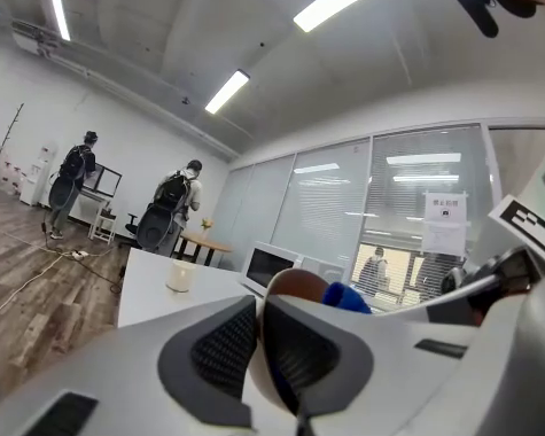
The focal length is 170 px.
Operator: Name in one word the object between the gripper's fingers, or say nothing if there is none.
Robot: Cup
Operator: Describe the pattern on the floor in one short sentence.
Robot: The floor has a brown wood-plank pattern.
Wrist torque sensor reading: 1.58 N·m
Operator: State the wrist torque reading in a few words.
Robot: 1.58 N·m
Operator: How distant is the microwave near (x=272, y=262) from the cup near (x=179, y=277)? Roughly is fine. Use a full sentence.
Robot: The vector from the cup near (x=179, y=277) to the microwave near (x=272, y=262) has a length of 43 centimeters.
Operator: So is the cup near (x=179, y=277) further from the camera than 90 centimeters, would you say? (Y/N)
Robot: N
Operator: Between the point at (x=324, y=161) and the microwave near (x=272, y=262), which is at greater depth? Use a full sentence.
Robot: In terms of distance to the camera, between the point at (x=324, y=161) and the microwave near (x=272, y=262) the larger belongs to the point at (x=324, y=161).
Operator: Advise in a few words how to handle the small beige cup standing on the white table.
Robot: Grip its sides gently, keep upright.
